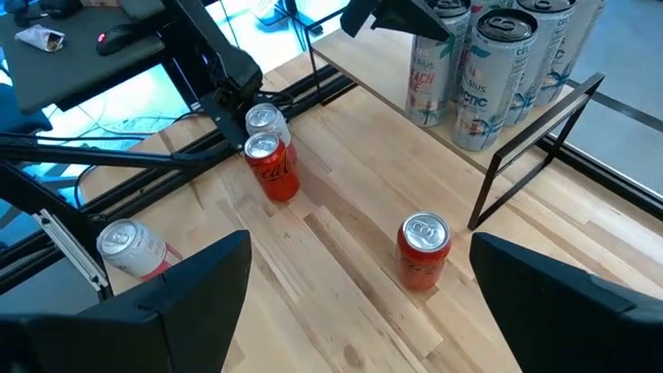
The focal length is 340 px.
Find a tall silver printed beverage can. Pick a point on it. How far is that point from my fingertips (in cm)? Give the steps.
Where the fingertips would meet: at (370, 242), depth: about 10.9 cm
Tall silver printed beverage can: at (505, 31), depth: about 31.1 cm
Forward = object depth - fingertip depth = 31.1 - 10.9 = 20.2 cm
Right of the fingertips: about 14.6 cm
Down from the fingertips: about -16.3 cm
Total distance = sqrt(forward^2 + right^2 + down^2) = sqrt(20.2^2 + 14.6^2 + (-16.3)^2) = 29.8 cm
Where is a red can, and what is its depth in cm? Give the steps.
Position in the image: (265, 154)
Edge pixels: (255, 175), (289, 158)
Size in the image = sqrt((289 - 255)^2 + (175 - 158)^2) = 38 px
Physical size: about 6.0 cm
Depth = focal length * physical size / size in the image = 340 * 6.0 / 38 = 53.7 cm
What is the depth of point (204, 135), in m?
0.71
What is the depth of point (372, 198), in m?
0.58
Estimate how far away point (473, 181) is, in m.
0.57
